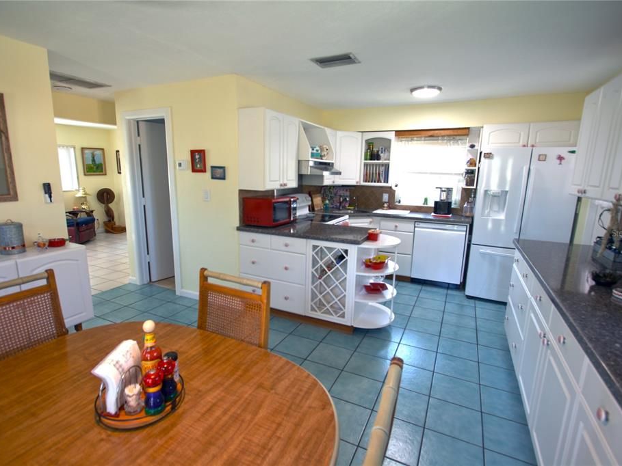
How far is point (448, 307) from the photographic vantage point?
3.64 metres

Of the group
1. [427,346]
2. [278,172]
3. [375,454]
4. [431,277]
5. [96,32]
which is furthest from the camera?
[431,277]

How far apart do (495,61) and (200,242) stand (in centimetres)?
326

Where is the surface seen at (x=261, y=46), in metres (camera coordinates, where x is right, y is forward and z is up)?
(-0.38, 2.37, 1.39)

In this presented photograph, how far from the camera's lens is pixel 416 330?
10.1ft

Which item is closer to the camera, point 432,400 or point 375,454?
point 375,454

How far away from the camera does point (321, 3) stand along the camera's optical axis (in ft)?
5.76

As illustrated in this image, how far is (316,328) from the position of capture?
10.2 feet

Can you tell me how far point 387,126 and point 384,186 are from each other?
0.85 metres

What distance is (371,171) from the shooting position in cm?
486

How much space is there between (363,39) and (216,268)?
2583 millimetres

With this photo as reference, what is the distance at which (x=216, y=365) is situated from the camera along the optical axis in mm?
1244

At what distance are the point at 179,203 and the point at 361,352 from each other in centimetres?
249

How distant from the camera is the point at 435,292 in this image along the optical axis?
408 cm

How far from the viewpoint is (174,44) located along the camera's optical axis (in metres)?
2.31

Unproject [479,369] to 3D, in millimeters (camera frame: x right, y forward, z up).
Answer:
(1297, 2509, -1061)

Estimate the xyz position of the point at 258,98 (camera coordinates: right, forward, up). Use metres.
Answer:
(-0.57, 3.43, 1.45)

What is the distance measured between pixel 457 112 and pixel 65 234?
4574 mm

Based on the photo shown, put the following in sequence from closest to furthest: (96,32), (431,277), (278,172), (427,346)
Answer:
(96,32) → (427,346) → (278,172) → (431,277)

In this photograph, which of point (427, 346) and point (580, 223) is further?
point (580, 223)

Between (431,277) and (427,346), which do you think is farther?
(431,277)

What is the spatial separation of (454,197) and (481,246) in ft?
3.35

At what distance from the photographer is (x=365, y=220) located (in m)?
4.39
